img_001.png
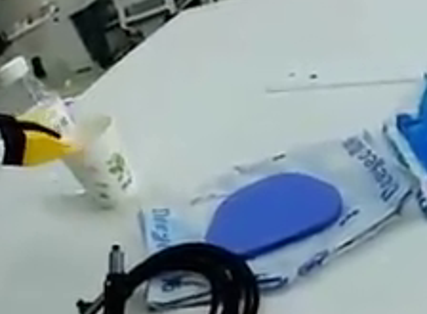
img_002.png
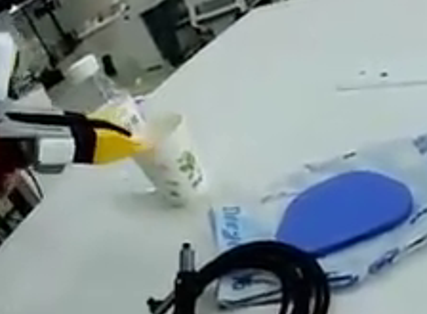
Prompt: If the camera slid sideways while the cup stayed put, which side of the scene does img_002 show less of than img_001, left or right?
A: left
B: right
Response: B

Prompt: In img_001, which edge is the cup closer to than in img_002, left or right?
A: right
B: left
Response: B

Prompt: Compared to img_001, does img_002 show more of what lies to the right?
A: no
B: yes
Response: A

